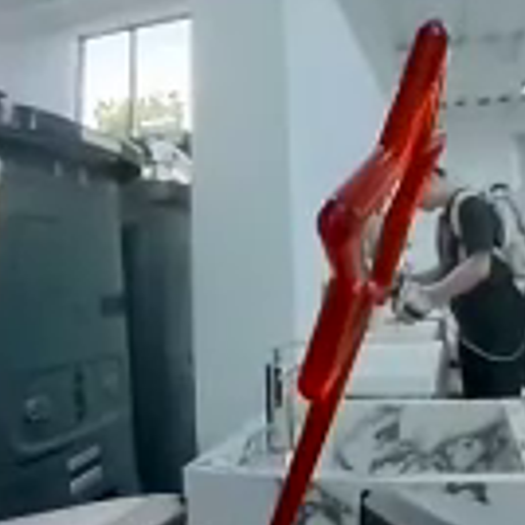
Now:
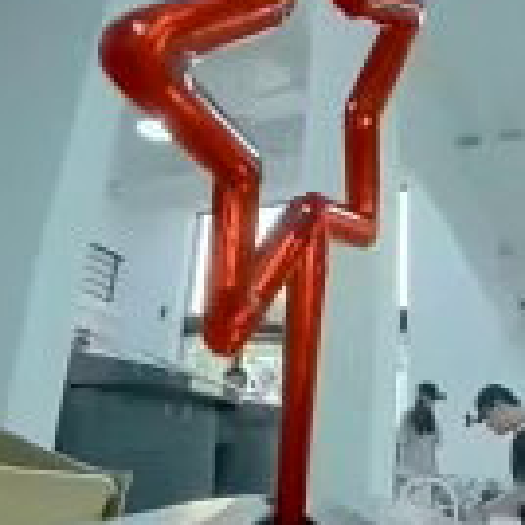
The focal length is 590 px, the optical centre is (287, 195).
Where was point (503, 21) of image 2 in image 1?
out of view
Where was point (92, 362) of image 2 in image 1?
out of view
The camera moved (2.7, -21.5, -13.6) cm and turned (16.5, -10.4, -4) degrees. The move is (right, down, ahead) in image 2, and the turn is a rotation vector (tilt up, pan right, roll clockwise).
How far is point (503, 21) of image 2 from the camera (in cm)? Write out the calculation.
Match in image 1: out of view, so can't triangulate
Depth by eye ≈ 238.0 cm
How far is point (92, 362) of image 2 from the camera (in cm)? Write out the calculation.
Match in image 1: out of view, so can't triangulate
Depth by eye ≈ 105.2 cm
